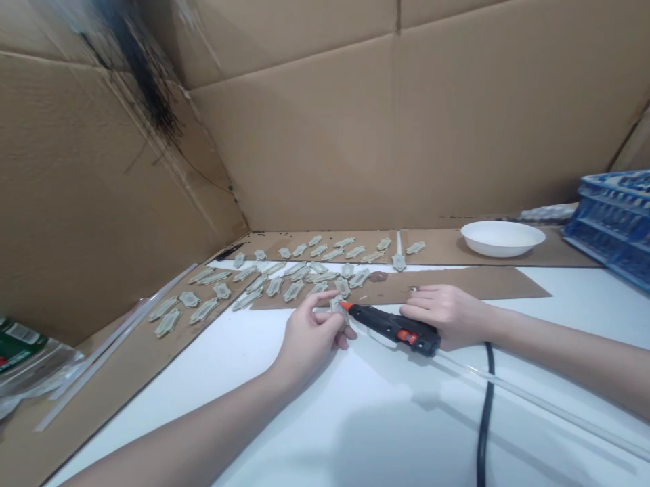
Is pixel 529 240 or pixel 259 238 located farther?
pixel 259 238

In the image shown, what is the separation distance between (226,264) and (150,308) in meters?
0.17

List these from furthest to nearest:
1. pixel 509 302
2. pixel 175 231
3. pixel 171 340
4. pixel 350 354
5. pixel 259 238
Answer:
pixel 259 238
pixel 175 231
pixel 171 340
pixel 509 302
pixel 350 354

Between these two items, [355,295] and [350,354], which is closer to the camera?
[350,354]

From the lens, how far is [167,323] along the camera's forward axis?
0.34m

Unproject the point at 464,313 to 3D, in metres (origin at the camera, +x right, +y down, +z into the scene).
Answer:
(0.142, 0.094, 0.212)

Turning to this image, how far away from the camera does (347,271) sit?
1.320ft

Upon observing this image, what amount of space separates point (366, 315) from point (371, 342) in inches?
2.28

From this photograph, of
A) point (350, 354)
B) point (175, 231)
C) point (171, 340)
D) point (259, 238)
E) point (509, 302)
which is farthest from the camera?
point (259, 238)

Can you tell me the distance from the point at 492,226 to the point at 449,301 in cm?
27.0

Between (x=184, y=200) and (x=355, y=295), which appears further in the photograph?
(x=184, y=200)

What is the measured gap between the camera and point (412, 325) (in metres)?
0.22

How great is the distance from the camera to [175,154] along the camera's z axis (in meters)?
0.43

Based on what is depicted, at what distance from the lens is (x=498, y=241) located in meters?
0.35

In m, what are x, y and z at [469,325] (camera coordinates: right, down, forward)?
(0.143, 0.108, 0.208)

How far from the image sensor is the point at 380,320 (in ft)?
0.74

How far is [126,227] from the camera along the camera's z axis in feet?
1.25

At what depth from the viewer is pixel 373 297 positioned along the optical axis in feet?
1.07

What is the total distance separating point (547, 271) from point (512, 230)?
10.0cm

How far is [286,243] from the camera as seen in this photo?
1.807 feet

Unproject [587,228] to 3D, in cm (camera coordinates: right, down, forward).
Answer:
(43.9, -3.3, 34.2)

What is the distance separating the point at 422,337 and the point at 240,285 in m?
0.33

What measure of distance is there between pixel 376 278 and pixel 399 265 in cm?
6.2
